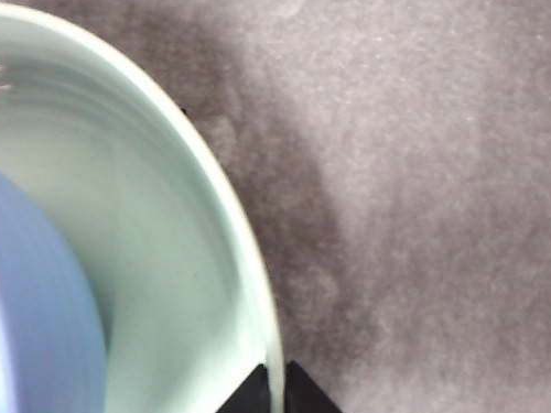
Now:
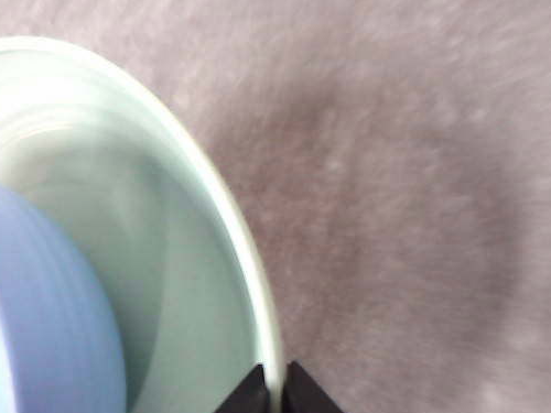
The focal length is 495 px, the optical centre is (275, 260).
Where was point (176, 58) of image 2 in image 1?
out of view
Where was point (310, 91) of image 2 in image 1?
out of view
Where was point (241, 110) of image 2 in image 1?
out of view
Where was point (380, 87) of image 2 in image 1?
out of view
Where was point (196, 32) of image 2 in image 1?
out of view
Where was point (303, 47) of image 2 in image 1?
out of view
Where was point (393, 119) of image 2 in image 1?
out of view
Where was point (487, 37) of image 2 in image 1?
out of view
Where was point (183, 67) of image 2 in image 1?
out of view
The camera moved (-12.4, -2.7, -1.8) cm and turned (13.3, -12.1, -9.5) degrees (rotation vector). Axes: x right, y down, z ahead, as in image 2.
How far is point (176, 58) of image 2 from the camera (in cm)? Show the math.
Same point in image 1: out of view, so can't triangulate
Depth by eye ≈ 33.4 cm
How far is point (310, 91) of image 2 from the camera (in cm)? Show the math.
Same point in image 1: out of view, so can't triangulate
Depth by eye ≈ 27.0 cm
